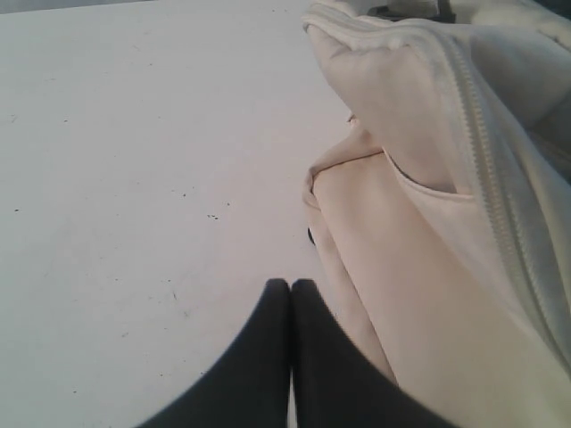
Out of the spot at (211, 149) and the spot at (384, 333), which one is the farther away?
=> the spot at (211, 149)
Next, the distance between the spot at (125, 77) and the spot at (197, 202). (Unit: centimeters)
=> 20.7 cm
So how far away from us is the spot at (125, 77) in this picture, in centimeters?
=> 45.1 cm
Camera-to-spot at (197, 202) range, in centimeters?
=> 31.9 cm
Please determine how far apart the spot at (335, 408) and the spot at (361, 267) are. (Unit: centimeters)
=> 18.1 cm
